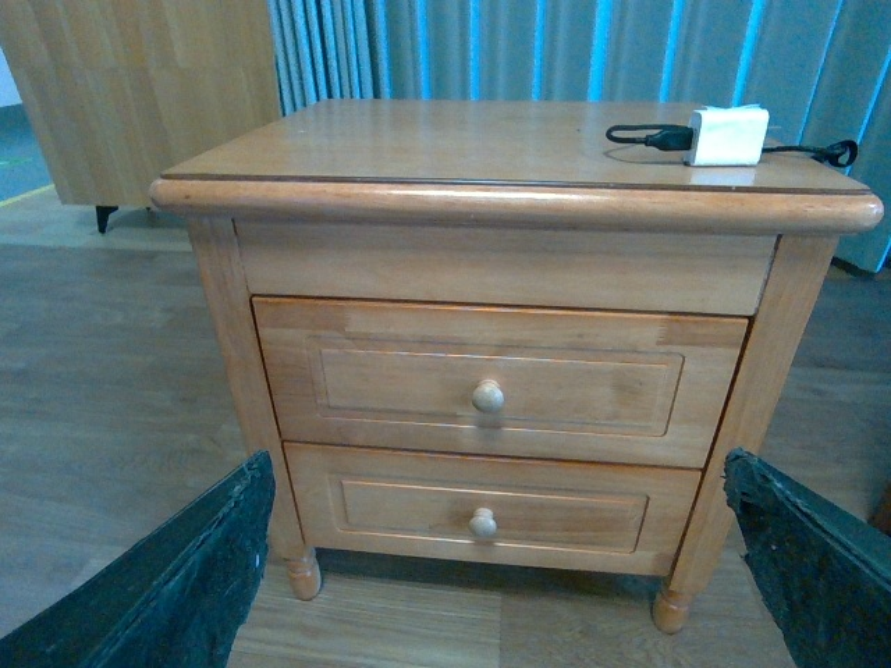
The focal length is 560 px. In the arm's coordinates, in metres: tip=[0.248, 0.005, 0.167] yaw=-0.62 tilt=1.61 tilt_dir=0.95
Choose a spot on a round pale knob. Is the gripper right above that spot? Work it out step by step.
Round pale knob: at (486, 395)
Where the gripper would land: below the picture
Error right in the picture ≈ 0.016 m
Error up in the picture ≈ 0.283 m
Picture right, in the arm's axes = (cos(yaw), sin(yaw)) = (cos(-0.62), sin(-0.62)) = (0.814, -0.581)
Picture up, in the arm's axes = (-sin(yaw), cos(yaw)) = (0.581, 0.814)
Move = error right * picture right + error up * picture up = 0.016 * (0.814, -0.581) + 0.283 * (0.581, 0.814) = (0.177, 0.221) m
Goal = tip + move = (0.248, 0.005) + (0.177, 0.221) = (0.425, 0.226) m
Distance to move = sqrt(0.177^2 + 0.221^2) = 0.283 m
Lined up (within 0.02 m)? 0.283 >= 0.02, so no
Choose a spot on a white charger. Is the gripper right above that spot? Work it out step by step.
White charger: at (727, 135)
Where the gripper would land: below the picture
Error right in the picture ≈ 0.183 m
Error up in the picture ≈ 0.324 m
Picture right, in the arm's axes = (cos(yaw), sin(yaw)) = (cos(-0.62), sin(-0.62)) = (0.814, -0.581)
Picture up, in the arm's axes = (-sin(yaw), cos(yaw)) = (0.581, 0.814)
Move = error right * picture right + error up * picture up = 0.183 * (0.814, -0.581) + 0.324 * (0.581, 0.814) = (0.337, 0.157) m
Goal = tip + move = (0.248, 0.005) + (0.337, 0.157) = (0.585, 0.162) m
Distance to move = sqrt(0.337^2 + 0.157^2) = 0.372 m
Lined up (within 0.02 m)? 0.372 >= 0.02, so no
